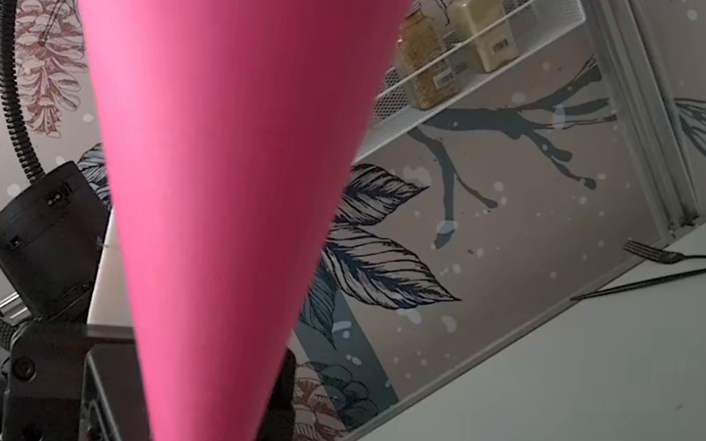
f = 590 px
closest to lens, pixel (555,210) or pixel (518,381): Pixel (518,381).
farther of pixel (596,388) and pixel (638,142): Pixel (638,142).
viewer distance to pixel (462,364): 94 centimeters.
proximity winner pixel (457,197) vs pixel (603,393): Pixel (603,393).
real distance pixel (457,197) to pixel (596,388): 28 centimeters.
Euclidean distance pixel (518,381) to pixel (555,210): 26 centimeters.
pixel (462,364) distance from pixel (603,393): 23 centimeters.
